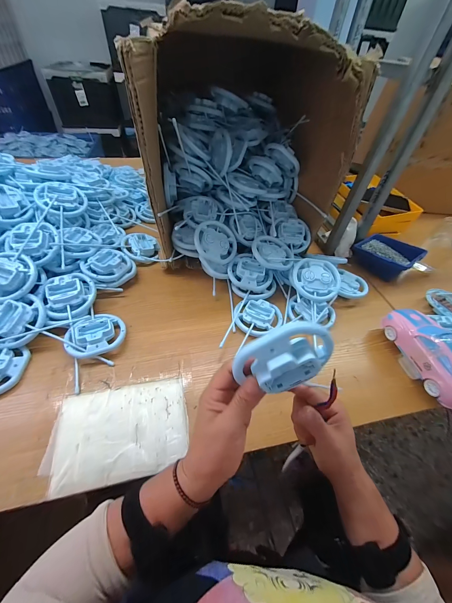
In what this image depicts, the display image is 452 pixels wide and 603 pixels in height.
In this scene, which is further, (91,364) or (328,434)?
(91,364)

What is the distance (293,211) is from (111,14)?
8.225ft

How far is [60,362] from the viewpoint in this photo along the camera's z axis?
451 mm

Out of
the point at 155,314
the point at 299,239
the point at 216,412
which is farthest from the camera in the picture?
the point at 299,239

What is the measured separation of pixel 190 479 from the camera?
231 mm

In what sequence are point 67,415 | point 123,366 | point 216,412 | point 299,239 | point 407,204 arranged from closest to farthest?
point 216,412 < point 67,415 < point 123,366 < point 299,239 < point 407,204

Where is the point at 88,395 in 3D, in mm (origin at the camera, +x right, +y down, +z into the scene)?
(-234, 160, 410)

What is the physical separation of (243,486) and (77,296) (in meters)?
0.96

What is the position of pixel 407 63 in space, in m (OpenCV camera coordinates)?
(0.304, -0.398, 0.404)

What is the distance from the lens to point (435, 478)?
989mm

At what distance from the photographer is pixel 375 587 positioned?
0.859ft

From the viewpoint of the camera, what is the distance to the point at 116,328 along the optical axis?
48.2cm

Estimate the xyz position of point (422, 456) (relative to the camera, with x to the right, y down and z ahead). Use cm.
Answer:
(84.1, 66.3, 103.5)

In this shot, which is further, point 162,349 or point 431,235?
point 431,235

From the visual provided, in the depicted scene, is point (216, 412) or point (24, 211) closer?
point (216, 412)

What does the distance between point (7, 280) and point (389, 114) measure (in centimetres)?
77.9

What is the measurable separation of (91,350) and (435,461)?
4.611ft

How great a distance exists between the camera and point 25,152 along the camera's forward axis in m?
2.01

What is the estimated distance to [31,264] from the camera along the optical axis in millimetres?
483

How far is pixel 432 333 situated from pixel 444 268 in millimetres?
339

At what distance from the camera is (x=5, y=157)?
0.63 m

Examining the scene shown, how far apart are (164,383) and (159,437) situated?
0.282ft

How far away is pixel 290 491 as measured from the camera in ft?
3.06
